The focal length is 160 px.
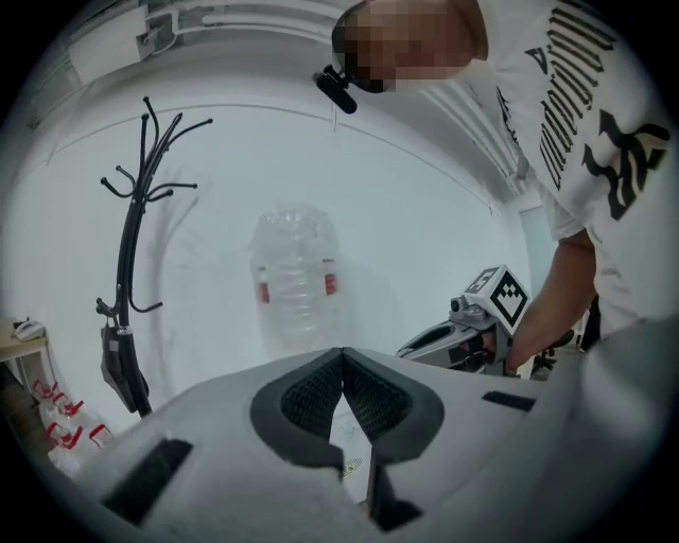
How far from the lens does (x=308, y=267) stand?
15.73 inches

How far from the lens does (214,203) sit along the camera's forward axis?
0.528m

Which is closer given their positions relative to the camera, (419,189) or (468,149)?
(419,189)

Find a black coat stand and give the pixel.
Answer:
(126, 263)

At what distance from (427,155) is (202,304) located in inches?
78.36

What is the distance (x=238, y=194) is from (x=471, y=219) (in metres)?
2.192

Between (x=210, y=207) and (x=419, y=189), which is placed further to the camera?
(x=419, y=189)

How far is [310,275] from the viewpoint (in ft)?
1.316

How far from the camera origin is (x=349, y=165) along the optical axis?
2.737 ft

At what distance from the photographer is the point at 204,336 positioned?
1.523 feet

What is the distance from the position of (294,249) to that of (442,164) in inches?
75.05

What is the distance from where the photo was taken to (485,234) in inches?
67.21

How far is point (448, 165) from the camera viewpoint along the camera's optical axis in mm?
1424

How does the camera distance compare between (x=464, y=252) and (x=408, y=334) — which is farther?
(x=464, y=252)

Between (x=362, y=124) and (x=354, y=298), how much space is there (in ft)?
4.021

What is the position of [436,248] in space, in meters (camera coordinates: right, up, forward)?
(0.725, 0.166, 1.096)

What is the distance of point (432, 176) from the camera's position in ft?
4.008

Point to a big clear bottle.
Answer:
(296, 278)

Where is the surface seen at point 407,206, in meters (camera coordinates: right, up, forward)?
(0.462, 0.441, 1.005)
